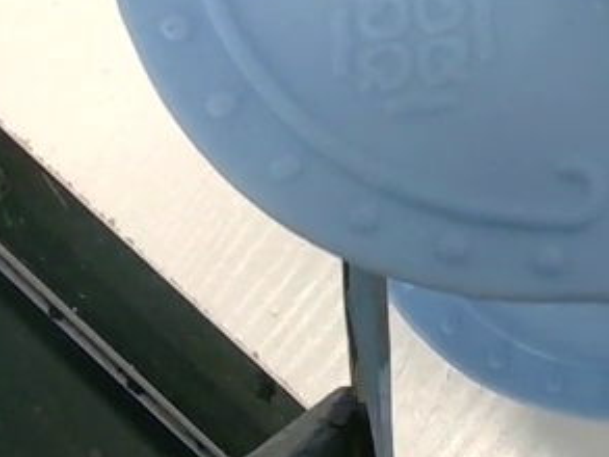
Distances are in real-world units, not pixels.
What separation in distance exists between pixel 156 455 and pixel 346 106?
17.0 cm

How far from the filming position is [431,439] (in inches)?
8.24

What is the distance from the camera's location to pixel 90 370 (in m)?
0.253

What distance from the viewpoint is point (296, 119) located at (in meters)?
0.098

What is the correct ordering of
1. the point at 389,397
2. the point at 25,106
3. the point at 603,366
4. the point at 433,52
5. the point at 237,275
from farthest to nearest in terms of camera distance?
the point at 25,106 > the point at 237,275 > the point at 389,397 > the point at 603,366 > the point at 433,52

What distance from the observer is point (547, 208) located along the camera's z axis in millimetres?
90

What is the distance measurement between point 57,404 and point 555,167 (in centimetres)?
19.6

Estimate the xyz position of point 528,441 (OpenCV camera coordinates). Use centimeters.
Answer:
(5.1, 4.9, 19.9)

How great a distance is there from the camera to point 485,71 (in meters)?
0.093

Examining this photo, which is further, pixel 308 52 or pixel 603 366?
pixel 603 366

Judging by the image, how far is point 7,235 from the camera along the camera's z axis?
0.263 metres

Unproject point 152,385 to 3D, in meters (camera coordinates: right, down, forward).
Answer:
(-0.038, 0.041, 0.245)

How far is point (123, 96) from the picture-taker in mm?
242

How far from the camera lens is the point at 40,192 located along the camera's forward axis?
258mm

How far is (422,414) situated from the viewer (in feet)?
0.689

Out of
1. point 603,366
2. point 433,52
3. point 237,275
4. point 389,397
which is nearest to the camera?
point 433,52

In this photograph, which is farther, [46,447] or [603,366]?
[46,447]

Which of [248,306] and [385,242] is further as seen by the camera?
[248,306]

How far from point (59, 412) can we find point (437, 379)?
105 millimetres

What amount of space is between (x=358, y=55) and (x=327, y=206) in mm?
16

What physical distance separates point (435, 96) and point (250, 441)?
0.515 feet

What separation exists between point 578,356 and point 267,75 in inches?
4.30

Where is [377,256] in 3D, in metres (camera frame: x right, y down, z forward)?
(0.008, 0.003, 0.096)
